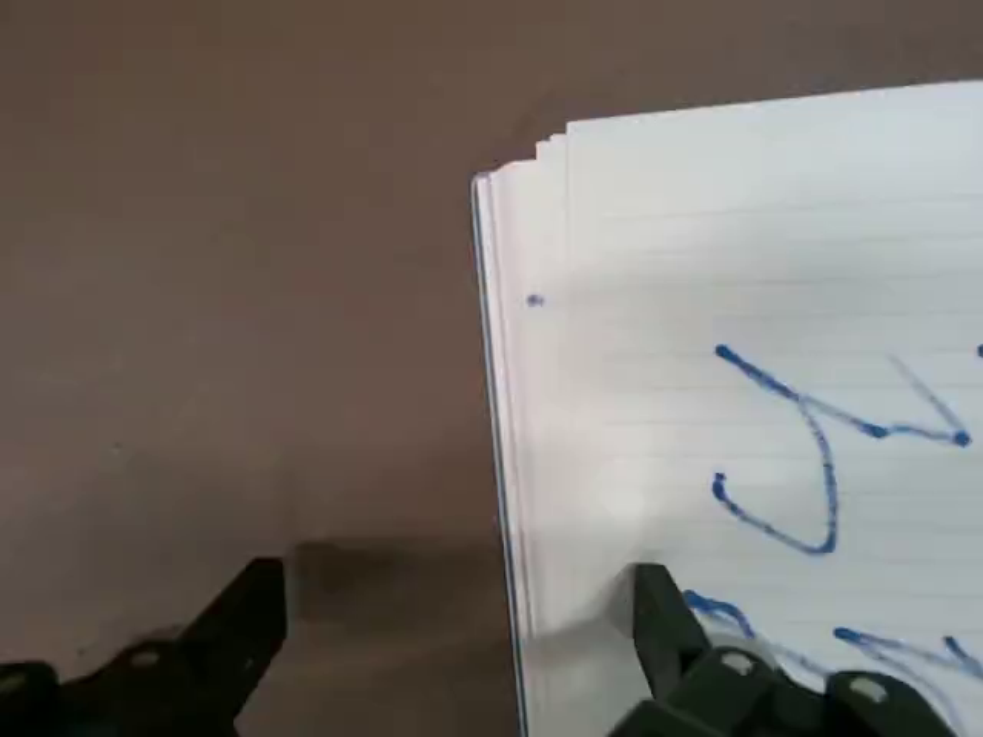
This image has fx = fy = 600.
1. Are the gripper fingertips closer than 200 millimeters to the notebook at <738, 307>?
yep
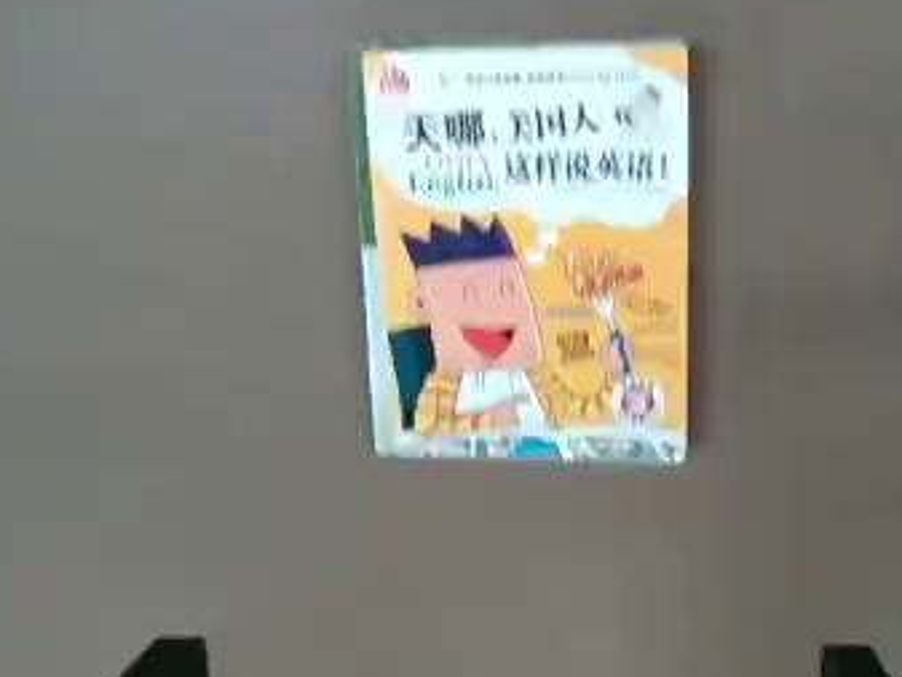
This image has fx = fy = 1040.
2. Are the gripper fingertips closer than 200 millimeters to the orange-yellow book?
nope
